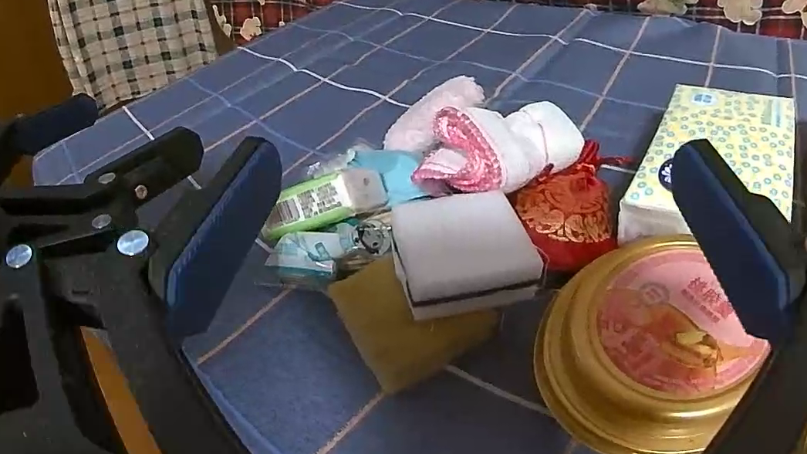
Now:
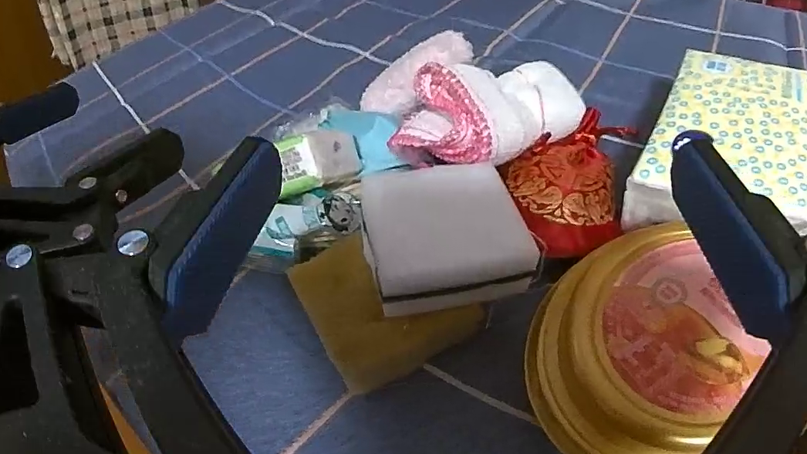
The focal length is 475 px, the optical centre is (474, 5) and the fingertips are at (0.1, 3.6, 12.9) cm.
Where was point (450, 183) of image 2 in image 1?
[467, 206]
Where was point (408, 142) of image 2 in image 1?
[429, 175]
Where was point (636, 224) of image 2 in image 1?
[629, 239]
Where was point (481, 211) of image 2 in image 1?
[494, 229]
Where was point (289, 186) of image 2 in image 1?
[325, 216]
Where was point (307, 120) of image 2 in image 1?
[336, 159]
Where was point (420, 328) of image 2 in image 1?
[444, 332]
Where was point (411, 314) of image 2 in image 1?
[437, 317]
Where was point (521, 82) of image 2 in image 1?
[527, 121]
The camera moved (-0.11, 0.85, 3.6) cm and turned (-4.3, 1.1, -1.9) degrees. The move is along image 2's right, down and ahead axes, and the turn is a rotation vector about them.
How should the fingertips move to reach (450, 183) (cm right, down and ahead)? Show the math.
Match in image 1: (467, 206)
Lens distortion: too large to triangulate
Depth: about 18.1 cm
Right of the camera: about -1.0 cm
Down from the camera: about 7.1 cm
From the fingertips = (right, down, depth) - fingertips = (-1.0, 7.1, 18.1) - (0.1, 3.6, 12.9) = (-1.1, 3.5, 5.2) cm
Is that point where the fingertips would close? no
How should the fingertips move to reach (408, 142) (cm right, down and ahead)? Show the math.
Match in image 1: (429, 175)
Lens distortion: small
Without the rotation = (429, 175) rotated by (4.3, -1.1, 1.9) degrees = (416, 134)
Shift in x = 416 - 408 = 8 px, too small to triangulate
Depth: about 21.7 cm
Right of the camera: about -3.1 cm
Down from the camera: about 6.5 cm
From the fingertips = (right, down, depth) - fingertips = (-3.1, 6.5, 21.7) - (0.1, 3.6, 12.9) = (-3.2, 2.9, 8.8) cm
Is that point where the fingertips would close? no
